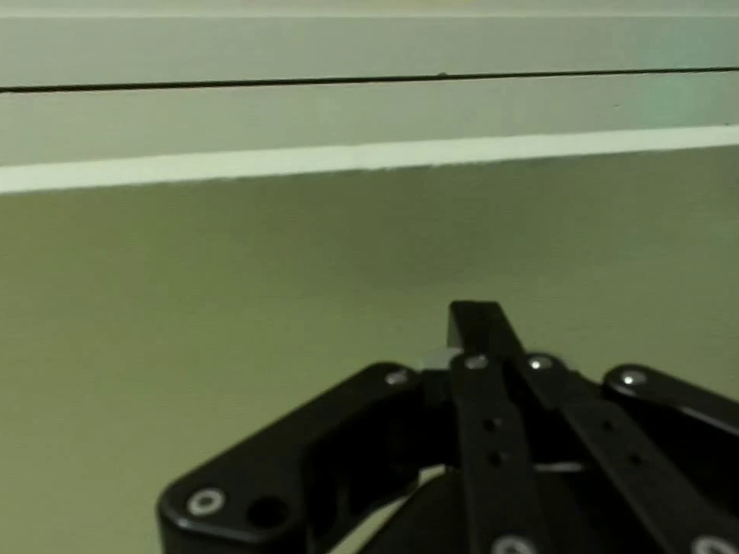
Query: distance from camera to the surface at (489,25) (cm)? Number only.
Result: 41.5
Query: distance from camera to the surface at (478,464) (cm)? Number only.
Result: 8.7
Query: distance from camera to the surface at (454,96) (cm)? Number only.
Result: 40.7
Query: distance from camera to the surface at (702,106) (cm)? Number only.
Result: 45.4
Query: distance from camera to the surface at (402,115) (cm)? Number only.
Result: 39.6
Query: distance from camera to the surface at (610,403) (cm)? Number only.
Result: 10.5
